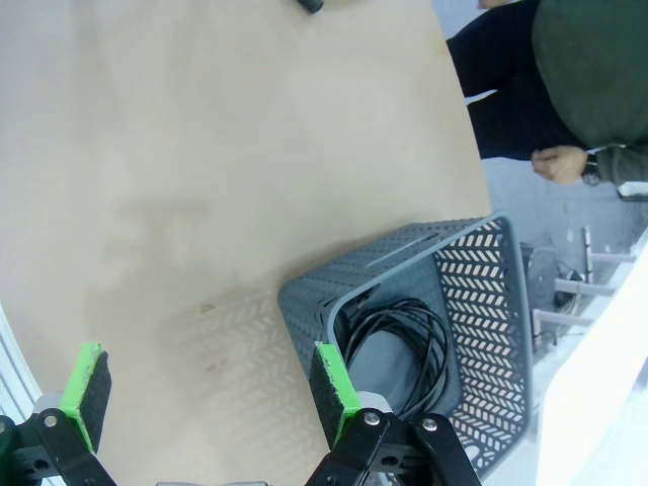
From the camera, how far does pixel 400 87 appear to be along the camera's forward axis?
0.34m

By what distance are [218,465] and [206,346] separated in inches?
5.30

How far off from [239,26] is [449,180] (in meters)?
0.27

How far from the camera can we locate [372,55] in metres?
0.34

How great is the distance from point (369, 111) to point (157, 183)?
0.715 feet

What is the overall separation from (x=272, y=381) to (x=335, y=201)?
0.595 ft

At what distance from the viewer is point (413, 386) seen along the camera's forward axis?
15.23 inches

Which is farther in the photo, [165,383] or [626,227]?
[626,227]

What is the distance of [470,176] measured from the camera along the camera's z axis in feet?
1.12

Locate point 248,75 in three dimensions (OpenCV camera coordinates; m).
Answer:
(-0.070, -0.180, 0.338)

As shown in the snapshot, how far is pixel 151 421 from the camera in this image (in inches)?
12.87

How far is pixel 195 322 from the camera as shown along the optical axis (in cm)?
33.8

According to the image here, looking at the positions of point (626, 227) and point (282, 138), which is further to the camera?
point (626, 227)

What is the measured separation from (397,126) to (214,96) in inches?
7.26

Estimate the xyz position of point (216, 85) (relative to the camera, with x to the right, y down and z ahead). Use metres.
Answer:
(-0.103, -0.171, 0.337)

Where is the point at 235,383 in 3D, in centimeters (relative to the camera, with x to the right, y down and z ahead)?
(-8.1, 12.6, 34.0)

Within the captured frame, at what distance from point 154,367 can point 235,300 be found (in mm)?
108

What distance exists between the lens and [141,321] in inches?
12.75

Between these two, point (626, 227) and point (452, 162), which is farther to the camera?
point (626, 227)

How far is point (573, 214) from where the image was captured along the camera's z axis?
1670mm

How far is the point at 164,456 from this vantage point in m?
0.33
